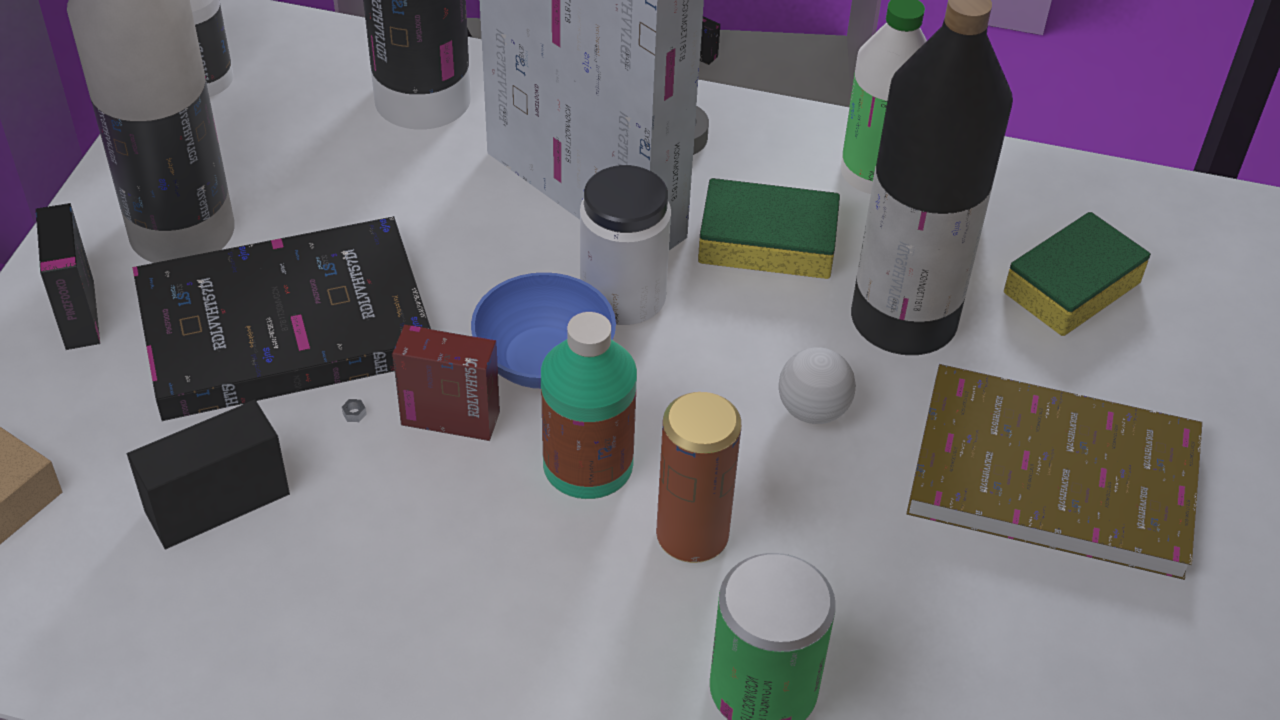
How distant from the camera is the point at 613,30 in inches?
50.53

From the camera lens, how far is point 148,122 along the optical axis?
1.300 meters

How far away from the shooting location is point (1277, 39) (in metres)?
2.510

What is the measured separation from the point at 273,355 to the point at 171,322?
0.090m

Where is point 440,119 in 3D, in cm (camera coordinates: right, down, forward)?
(-17.9, -21.5, 153.3)

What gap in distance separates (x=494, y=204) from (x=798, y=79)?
66.97 inches

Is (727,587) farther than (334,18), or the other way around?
(334,18)

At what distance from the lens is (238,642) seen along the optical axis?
3.851 ft

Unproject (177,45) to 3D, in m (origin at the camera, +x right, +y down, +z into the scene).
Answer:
(-0.343, -0.233, 1.270)

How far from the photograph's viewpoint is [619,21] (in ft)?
4.173

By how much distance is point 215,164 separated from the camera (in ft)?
4.511

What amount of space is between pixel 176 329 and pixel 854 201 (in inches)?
22.86

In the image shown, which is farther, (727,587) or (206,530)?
(206,530)

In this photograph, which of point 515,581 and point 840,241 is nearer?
point 515,581

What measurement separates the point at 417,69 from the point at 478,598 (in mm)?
512

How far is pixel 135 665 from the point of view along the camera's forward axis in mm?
1159

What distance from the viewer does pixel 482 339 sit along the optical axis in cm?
125.6
